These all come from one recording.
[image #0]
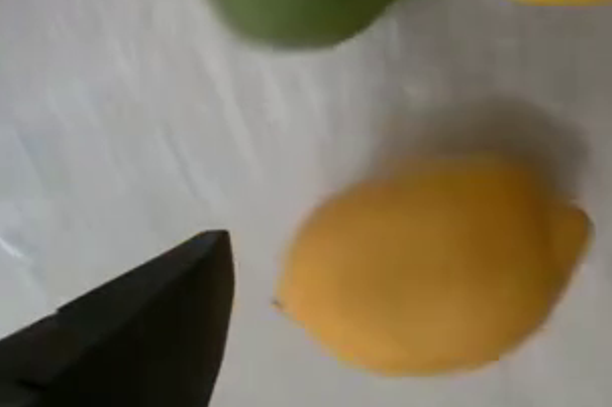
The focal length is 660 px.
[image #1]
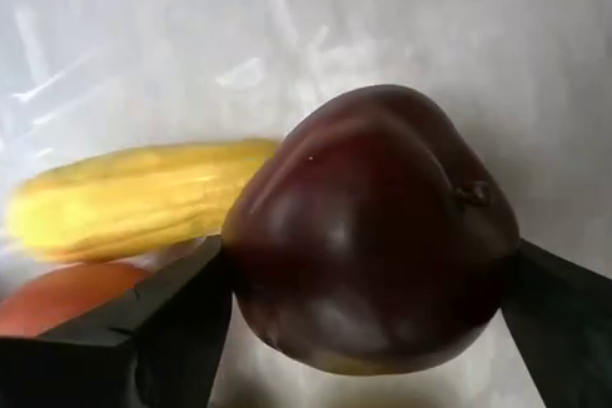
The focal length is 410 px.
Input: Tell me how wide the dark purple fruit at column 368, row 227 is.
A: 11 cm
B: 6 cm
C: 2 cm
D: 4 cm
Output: B
